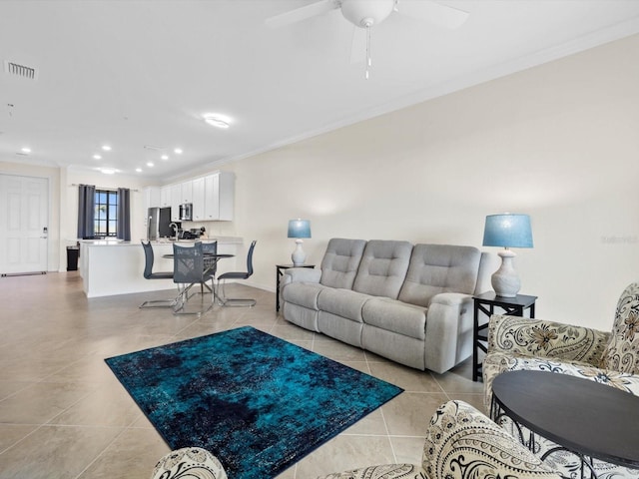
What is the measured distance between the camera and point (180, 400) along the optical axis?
6.70ft

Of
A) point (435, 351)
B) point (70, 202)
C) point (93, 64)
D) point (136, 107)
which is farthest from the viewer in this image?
point (70, 202)

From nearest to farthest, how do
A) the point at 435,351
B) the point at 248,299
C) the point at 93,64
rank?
1. the point at 435,351
2. the point at 93,64
3. the point at 248,299

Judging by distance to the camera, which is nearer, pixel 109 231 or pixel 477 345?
pixel 477 345

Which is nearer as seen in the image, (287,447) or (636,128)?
(287,447)

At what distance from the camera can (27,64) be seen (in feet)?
9.58

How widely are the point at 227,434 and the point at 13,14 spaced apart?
3279mm

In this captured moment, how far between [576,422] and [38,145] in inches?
323

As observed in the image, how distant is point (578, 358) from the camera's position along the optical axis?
5.35 ft

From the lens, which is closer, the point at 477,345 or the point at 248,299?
the point at 477,345

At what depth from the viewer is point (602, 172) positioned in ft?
7.82

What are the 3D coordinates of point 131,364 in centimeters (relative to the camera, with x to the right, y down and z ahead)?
(-157, 105, 256)

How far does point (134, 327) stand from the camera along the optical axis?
11.6ft

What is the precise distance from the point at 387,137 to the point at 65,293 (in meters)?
5.74

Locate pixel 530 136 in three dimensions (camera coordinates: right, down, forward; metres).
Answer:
(1.87, -0.92, 2.72)

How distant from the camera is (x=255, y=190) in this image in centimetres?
601

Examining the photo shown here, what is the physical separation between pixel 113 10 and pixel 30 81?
189 cm

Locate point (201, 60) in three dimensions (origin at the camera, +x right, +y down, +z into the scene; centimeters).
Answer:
(-110, -166, 284)

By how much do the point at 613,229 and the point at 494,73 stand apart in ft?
5.58

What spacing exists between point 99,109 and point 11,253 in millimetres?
5571

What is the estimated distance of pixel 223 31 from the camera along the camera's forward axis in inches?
96.1

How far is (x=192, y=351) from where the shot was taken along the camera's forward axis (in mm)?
2865

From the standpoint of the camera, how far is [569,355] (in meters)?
1.65
